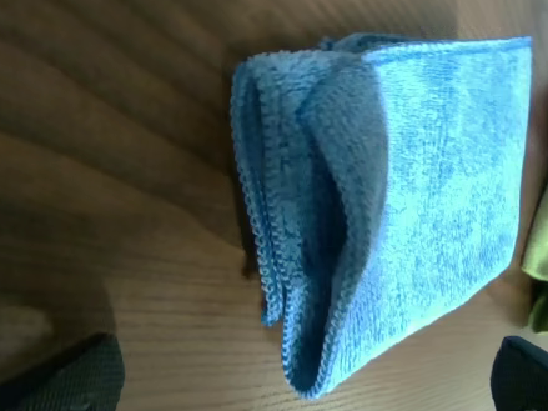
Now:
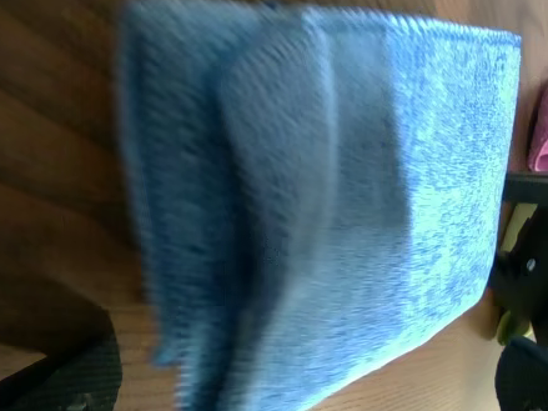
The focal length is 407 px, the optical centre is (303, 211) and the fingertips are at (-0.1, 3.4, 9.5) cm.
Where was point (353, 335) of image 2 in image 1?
[408, 296]
